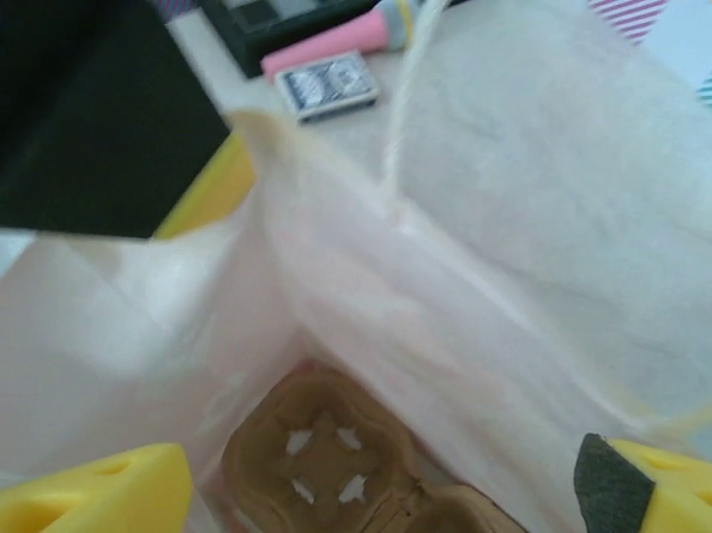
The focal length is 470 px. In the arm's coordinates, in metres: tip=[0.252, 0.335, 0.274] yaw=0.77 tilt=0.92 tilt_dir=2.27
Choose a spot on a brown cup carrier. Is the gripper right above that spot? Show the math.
Brown cup carrier: at (361, 480)
Spot straight below the gripper: (352, 505)
Gap right in the image ≈ 0.005 m
Gap up in the image ≈ 0.016 m
Image right, in the arm's axes = (cos(yaw), sin(yaw)) = (cos(0.77), sin(0.77)) = (0.718, 0.696)
Image up, in the arm's axes = (-sin(yaw), cos(yaw)) = (-0.696, 0.718)
Move = gap right × image right + gap up × image up = 0.005 × (0.718, 0.696) + 0.016 × (-0.696, 0.718) = (-0.008, 0.015) m
Target = tip + move = (0.252, 0.335) + (-0.008, 0.015) = (0.244, 0.350) m
Distance to move = √((-0.008)² + 0.015²) = 0.017 m
Lined up (within 0.02 m)? 0.017 < 0.02, so yes
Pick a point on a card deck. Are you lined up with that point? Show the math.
Card deck: at (326, 84)
Spot straight below the gripper: (352, 505)
Gap right in the image ≈ -0.033 m
Gap up in the image ≈ 0.382 m
Image right, in the arm's axes = (cos(yaw), sin(yaw)) = (cos(0.77), sin(0.77)) = (0.718, 0.696)
Image up, in the arm's axes = (-sin(yaw), cos(yaw)) = (-0.696, 0.718)
Move = gap right × image right + gap up × image up = -0.033 × (0.718, 0.696) + 0.382 × (-0.696, 0.718) = (-0.290, 0.251) m
Target = tip + move = (0.252, 0.335) + (-0.290, 0.251) = (-0.038, 0.586) m
Distance to move = √((-0.290)² + 0.251²) = 0.384 m
Lined up (within 0.02 m)? 0.384 ≥ 0.02, so no
